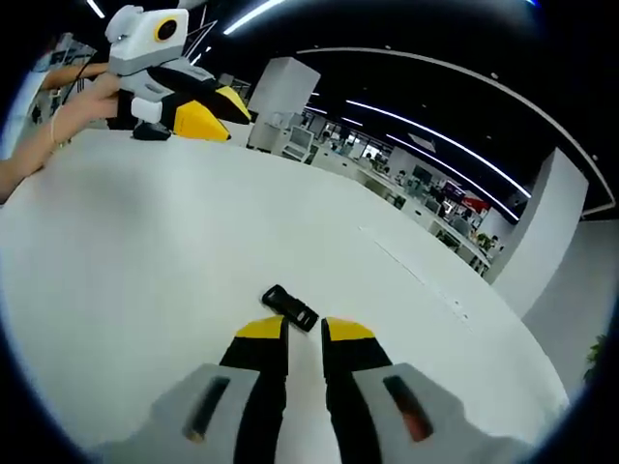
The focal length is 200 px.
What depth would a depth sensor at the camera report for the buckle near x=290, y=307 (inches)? 6
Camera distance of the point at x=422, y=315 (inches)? 9
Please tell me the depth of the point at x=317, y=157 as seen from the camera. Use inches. 125
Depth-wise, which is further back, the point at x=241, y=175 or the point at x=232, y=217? point at x=241, y=175
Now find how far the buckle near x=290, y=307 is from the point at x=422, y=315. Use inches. 8
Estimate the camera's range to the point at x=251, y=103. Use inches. 176
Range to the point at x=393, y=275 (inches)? 12
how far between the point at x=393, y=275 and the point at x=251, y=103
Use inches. 222
